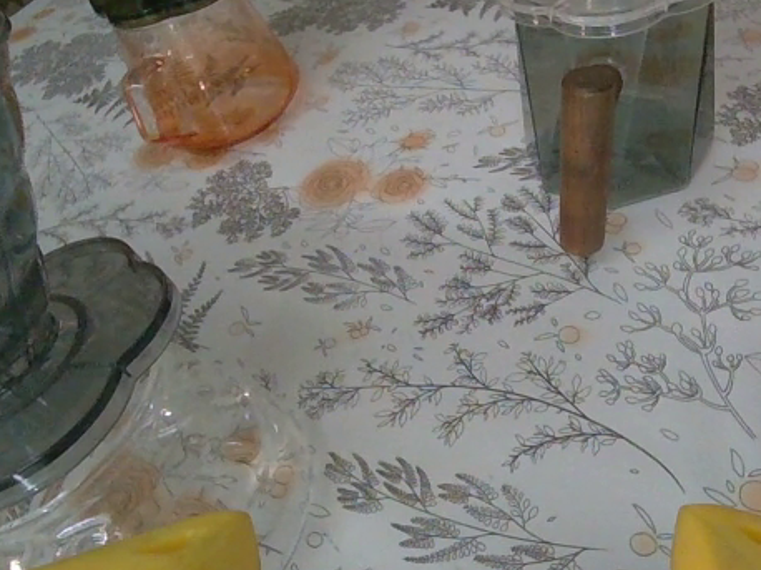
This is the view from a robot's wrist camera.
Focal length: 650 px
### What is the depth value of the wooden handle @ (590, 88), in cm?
23 cm

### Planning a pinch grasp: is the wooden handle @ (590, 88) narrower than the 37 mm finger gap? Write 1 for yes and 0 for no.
1

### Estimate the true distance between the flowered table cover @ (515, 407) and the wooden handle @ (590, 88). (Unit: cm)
12 cm

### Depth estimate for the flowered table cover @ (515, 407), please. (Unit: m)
0.26 m

